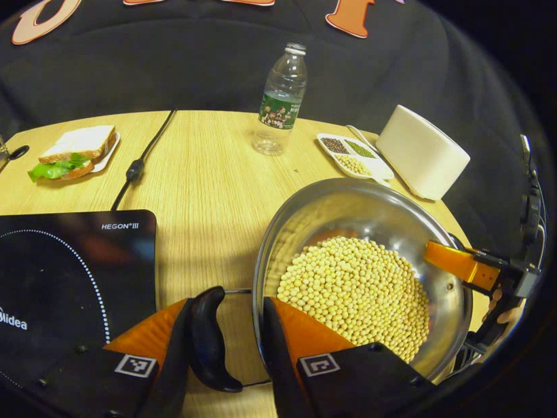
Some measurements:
distance the cooktop located at x=57, y=289 and the counter located at x=199, y=172
Measure in cm. A rough figure will do. Use a full sentence.
In the real scene, the cooktop located at x=57, y=289 and the counter located at x=199, y=172 are separated by 26 cm, point to point.

the depth at the spot at x=317, y=226? Measure in cm. A rough figure will do. Use a full sentence.
From where the picture was taken, the spot at x=317, y=226 is about 23 cm away.

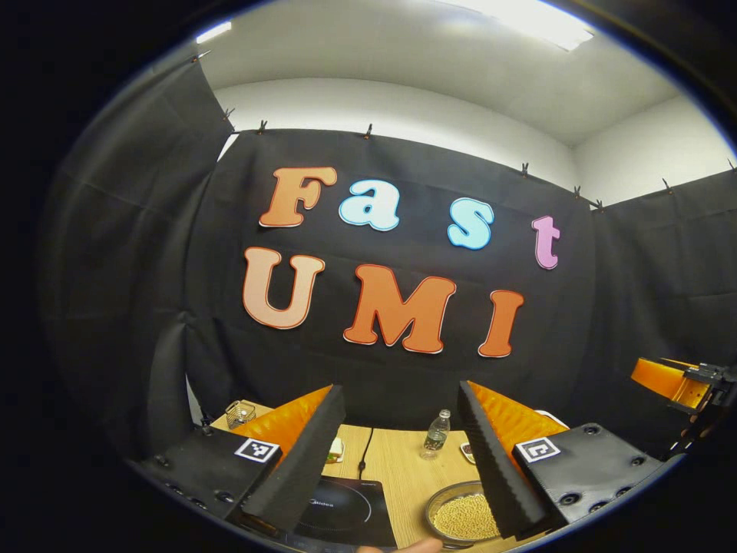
distance the spot at x=385, y=144 and the spot at x=513, y=145
Measure in cm. A rough figure will do. Use a full sentence.
In the real scene, the spot at x=385, y=144 and the spot at x=513, y=145 are separated by 169 cm, point to point.

the depth at the spot at x=308, y=381? Measure in cm. A rough figure will do. Use a full sentence.
From where the picture was taken, the spot at x=308, y=381 is about 84 cm away.

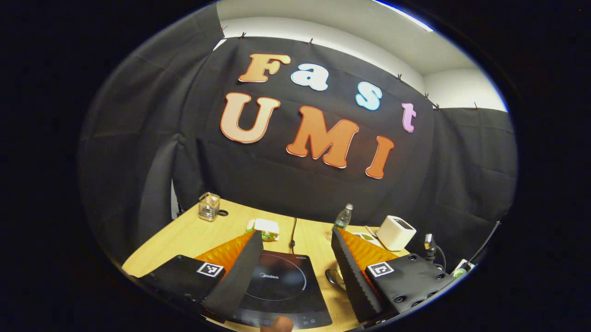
distance the spot at x=238, y=148 and the spot at x=233, y=231
Measure in cm. A rough figure will do. Use a full sentence.
In the real scene, the spot at x=238, y=148 and the spot at x=233, y=231 are separated by 51 cm, point to point.

the depth at the spot at x=242, y=231? Measure in cm. A rough figure will do. Use a full sentence.
From where the picture was taken, the spot at x=242, y=231 is about 54 cm away.

